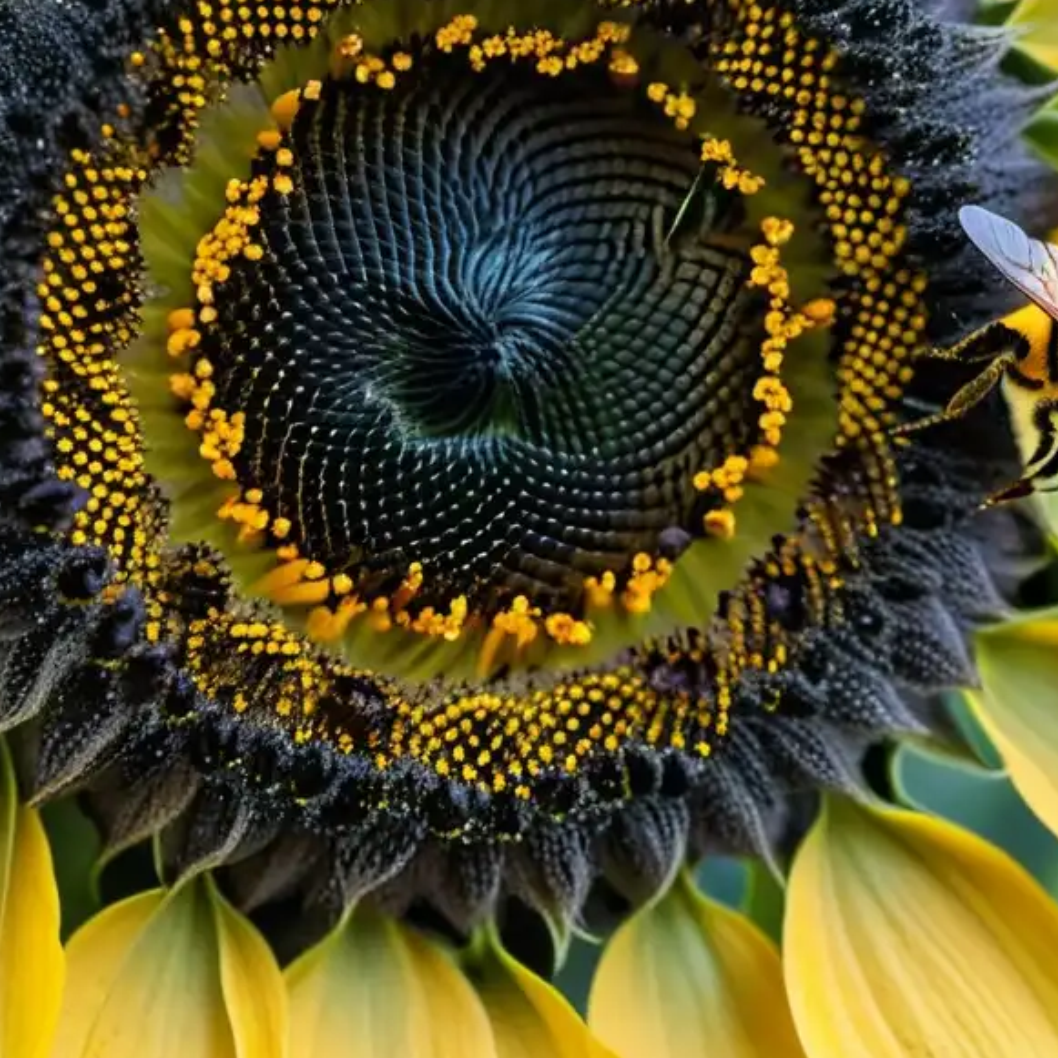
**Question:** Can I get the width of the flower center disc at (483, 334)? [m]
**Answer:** approx. 0.024 meters

